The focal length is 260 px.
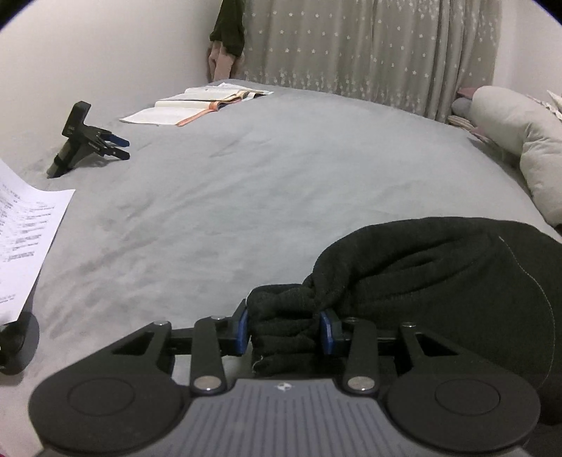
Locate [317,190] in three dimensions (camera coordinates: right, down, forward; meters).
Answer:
(0.048, -0.077, 0.368)

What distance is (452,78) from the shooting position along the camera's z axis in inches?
59.17

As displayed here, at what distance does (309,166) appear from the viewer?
43.0 cm

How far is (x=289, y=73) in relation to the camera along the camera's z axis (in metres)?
1.93

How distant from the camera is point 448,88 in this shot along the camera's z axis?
1572 mm

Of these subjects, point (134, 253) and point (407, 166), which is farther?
point (407, 166)

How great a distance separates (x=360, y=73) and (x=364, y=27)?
43.7 centimetres

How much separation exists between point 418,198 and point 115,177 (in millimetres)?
522

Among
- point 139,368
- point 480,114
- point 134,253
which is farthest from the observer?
point 480,114

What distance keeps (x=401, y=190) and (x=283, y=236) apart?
239 millimetres

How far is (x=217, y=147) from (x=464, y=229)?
0.45 metres

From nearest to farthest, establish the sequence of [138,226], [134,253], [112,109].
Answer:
[134,253], [138,226], [112,109]

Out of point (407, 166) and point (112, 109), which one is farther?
point (112, 109)

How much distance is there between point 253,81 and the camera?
2018mm

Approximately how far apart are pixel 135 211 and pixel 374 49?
2.20m

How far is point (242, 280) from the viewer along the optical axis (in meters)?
0.23

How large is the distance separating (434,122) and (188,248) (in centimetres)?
126.1

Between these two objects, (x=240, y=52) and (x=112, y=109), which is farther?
(x=240, y=52)

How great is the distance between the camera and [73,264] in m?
0.22

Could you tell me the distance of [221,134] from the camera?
561 millimetres

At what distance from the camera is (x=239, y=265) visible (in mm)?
244

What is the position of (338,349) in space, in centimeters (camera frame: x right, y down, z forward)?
(2.2, 4.2, 9.6)

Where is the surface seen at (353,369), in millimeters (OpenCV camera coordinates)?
(20, 35, 66)
